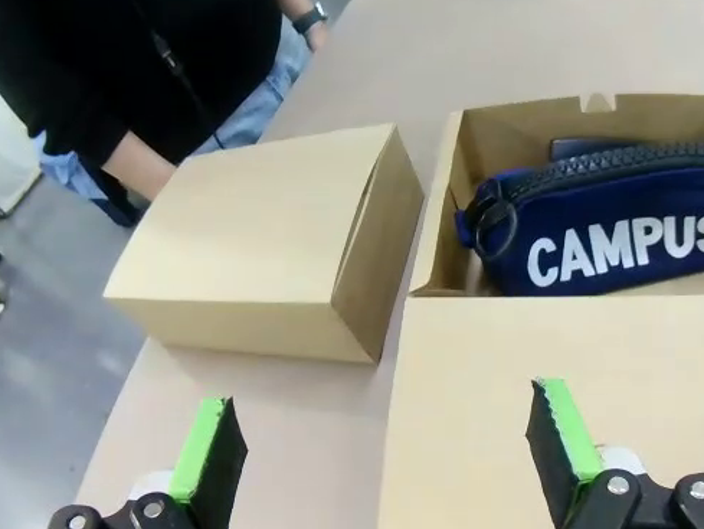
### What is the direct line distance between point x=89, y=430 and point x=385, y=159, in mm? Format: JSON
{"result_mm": 1526}

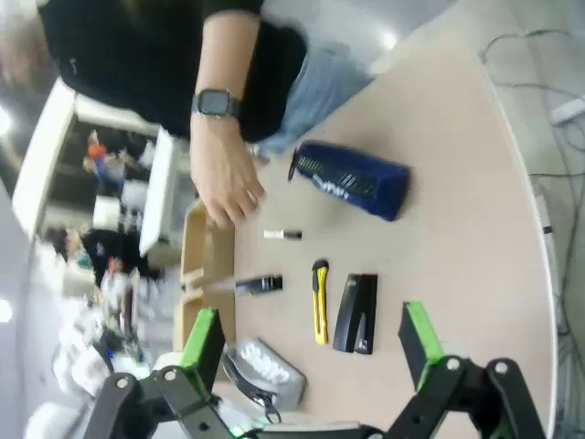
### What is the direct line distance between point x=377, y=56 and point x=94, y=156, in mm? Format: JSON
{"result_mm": 4515}

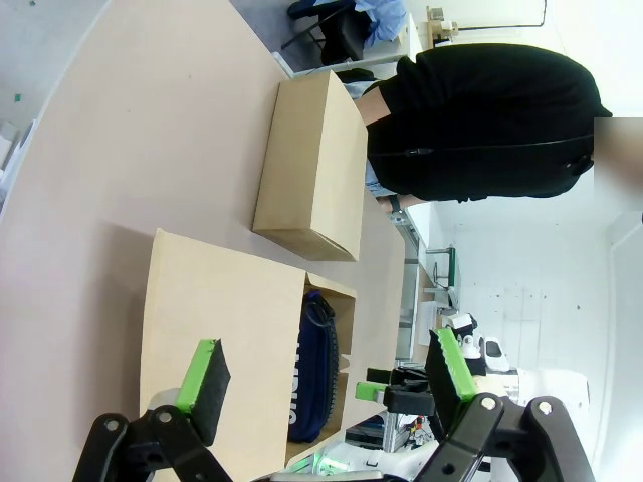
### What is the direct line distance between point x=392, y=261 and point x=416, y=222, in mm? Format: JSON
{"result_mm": 560}

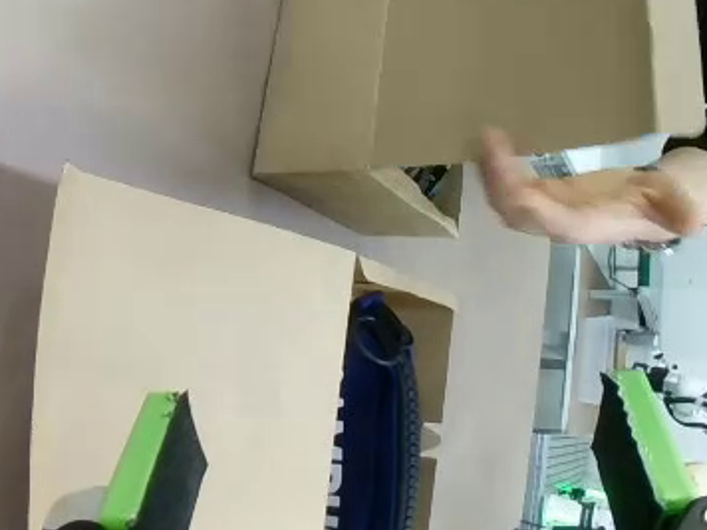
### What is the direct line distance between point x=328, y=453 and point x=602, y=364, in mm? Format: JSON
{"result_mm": 2064}

